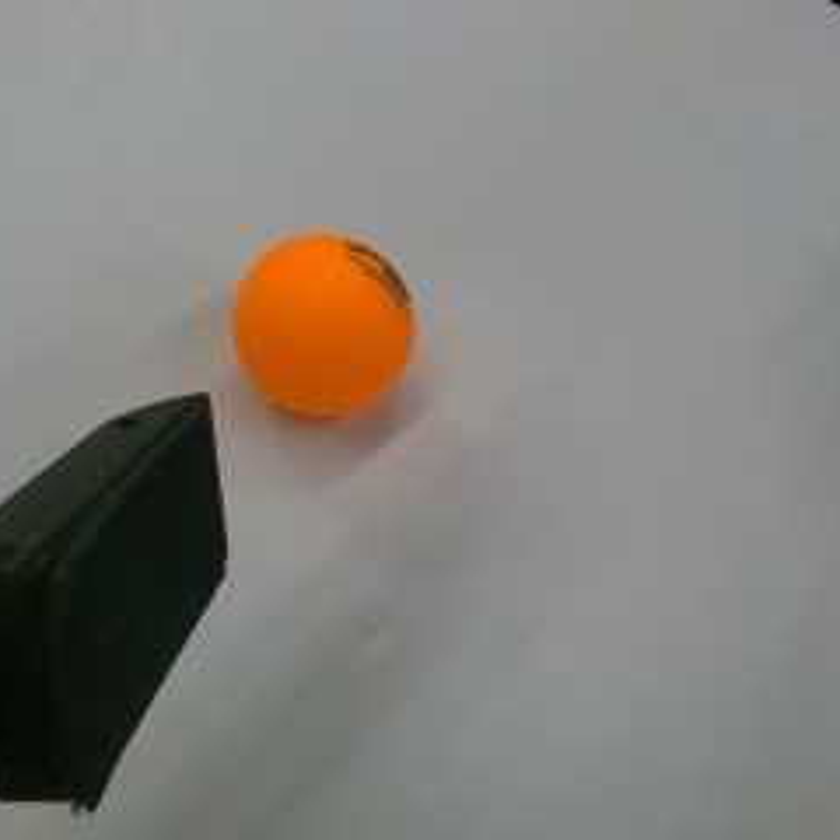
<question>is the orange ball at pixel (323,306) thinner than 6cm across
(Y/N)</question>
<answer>Y.</answer>
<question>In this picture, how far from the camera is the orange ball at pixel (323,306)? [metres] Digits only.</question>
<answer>0.157</answer>
